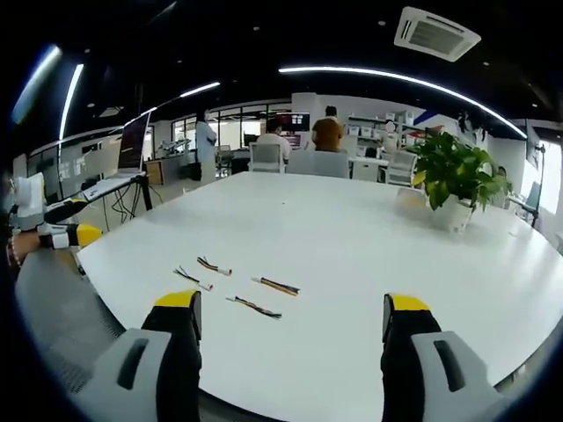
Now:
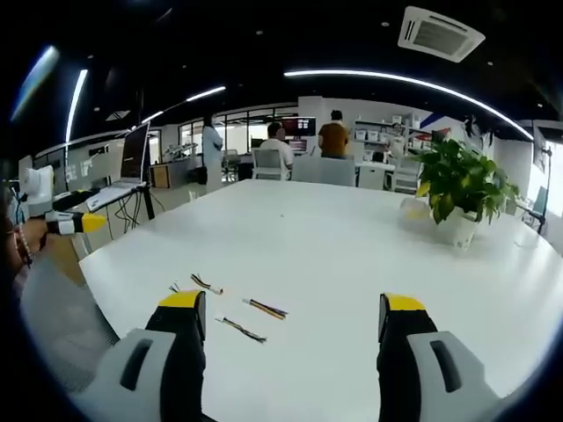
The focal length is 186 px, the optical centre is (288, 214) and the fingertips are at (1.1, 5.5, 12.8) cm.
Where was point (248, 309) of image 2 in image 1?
[259, 287]
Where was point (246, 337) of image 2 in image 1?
[260, 314]
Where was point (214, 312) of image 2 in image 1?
[224, 292]
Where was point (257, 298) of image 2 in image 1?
[268, 277]
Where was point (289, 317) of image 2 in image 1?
[300, 294]
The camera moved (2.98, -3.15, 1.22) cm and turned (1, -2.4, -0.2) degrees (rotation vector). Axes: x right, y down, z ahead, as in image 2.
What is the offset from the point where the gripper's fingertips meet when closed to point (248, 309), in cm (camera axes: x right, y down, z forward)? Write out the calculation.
Same point in image 1: (259, 287)
Lens distortion: too large to triangulate
Depth by eye ~ 27.5 cm
Right of the camera ~ -6.6 cm
Down from the camera ~ 15.8 cm
Offset = (right, down, depth) - fingertips = (-6.6, 15.8, 27.5) - (1.1, 5.5, 12.8) = (-7.7, 10.3, 14.7) cm
Between the fingers? no
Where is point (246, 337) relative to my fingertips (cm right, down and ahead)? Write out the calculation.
Same point in image 1: (260, 314)
Lens distortion: too large to triangulate
Depth by eye ~ 22.1 cm
Right of the camera ~ -6.0 cm
Down from the camera ~ 17.8 cm
Offset = (right, down, depth) - fingertips = (-6.0, 17.8, 22.1) - (1.1, 5.5, 12.8) = (-7.1, 12.3, 9.3) cm
Between the fingers? no
